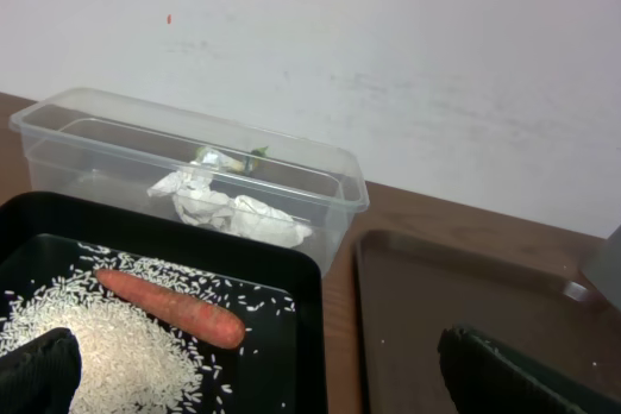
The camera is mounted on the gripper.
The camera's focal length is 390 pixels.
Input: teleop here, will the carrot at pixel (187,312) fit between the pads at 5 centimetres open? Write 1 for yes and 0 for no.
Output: 1
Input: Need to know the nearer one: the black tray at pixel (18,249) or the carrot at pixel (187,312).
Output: It's the carrot.
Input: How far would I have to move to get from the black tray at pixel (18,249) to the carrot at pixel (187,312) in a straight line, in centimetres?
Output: It comes to 16.9 centimetres.
